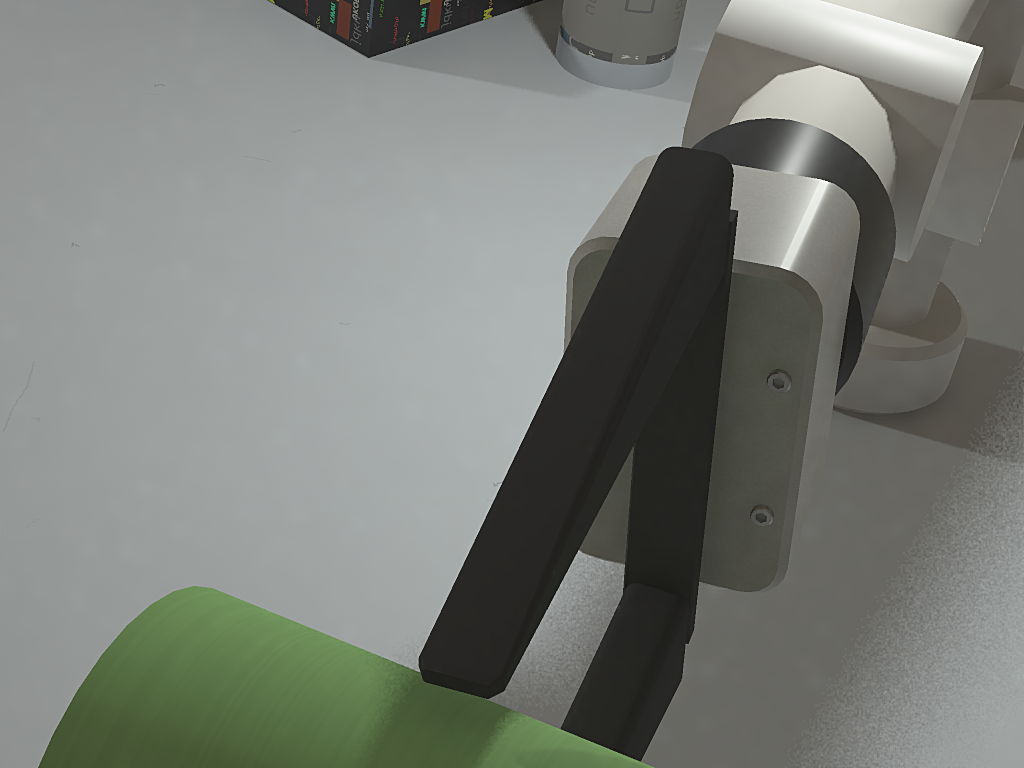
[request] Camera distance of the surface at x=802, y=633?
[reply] 59.2 centimetres
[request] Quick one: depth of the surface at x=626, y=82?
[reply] 91.3 centimetres
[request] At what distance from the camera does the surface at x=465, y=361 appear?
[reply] 69.4 centimetres
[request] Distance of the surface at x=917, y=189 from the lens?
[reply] 45.3 centimetres
